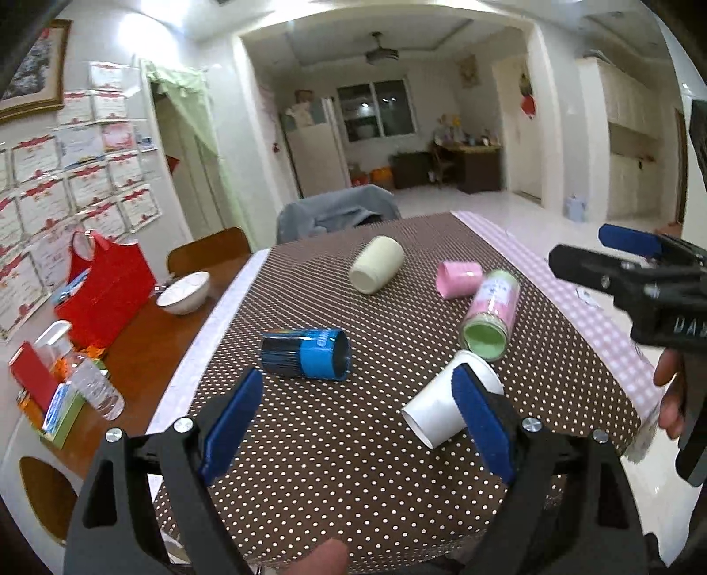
Subtracting the depth of the spot at pixel (x=365, y=393) from that of the spot at pixel (x=164, y=219) gives 34.8 inches.
For the spot at pixel (x=515, y=369) versus the spot at pixel (x=374, y=84), the deeper object is the spot at pixel (x=374, y=84).
The spot at pixel (x=451, y=234) is more remote from the camera than the spot at pixel (x=260, y=460) by 16.2 inches.
In camera coordinates, the spot at pixel (x=302, y=425) has a depth of 11.6 inches.
The spot at pixel (x=365, y=393) lies at a distance from the spot at pixel (x=374, y=84) of about 207.4 inches.
The spot at pixel (x=515, y=369) lies at a distance from the spot at pixel (x=260, y=460) of about 12.9 inches.
